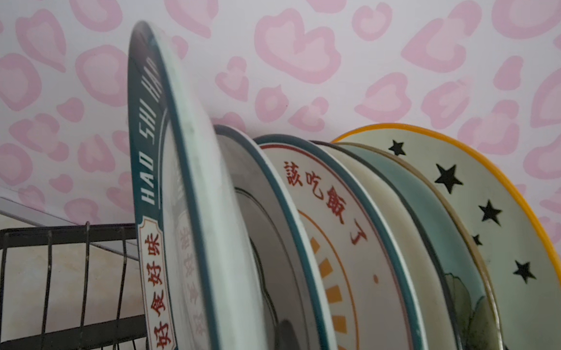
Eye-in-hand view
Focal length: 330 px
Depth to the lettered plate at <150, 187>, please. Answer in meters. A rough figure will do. 0.20 m
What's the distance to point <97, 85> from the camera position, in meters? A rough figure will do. 0.38 m
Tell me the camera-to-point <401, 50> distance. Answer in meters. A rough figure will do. 0.37 m
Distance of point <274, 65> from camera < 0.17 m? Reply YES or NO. NO
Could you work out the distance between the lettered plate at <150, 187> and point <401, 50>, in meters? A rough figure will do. 0.31 m
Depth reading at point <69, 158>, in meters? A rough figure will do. 0.44 m
